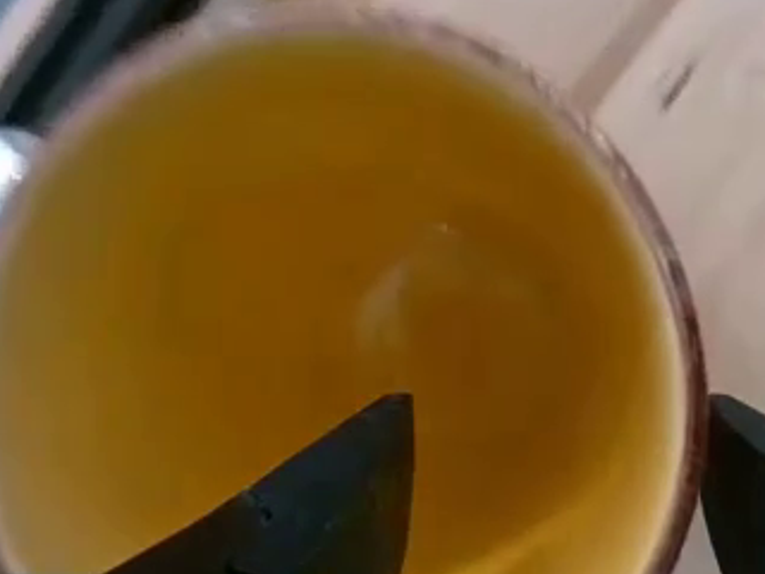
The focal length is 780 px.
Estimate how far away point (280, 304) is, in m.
0.142
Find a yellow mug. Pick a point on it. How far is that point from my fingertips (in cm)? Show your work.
Where the fingertips would meet: pixel (567, 431), depth ≈ 11.0 cm
Yellow mug: pixel (326, 340), depth ≈ 15.7 cm
Ahead = object depth - fingertip depth = 15.7 - 11.0 = 4.7 cm
Right of the fingertips ≈ -4.4 cm
Down from the fingertips ≈ -1.0 cm
Straight-line distance = √(ahead² + right² + down²) = √(4.7² + (-4.4)² + (-1.0)²) = 6.5 cm
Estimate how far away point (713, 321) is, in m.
0.178
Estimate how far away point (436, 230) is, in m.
0.157
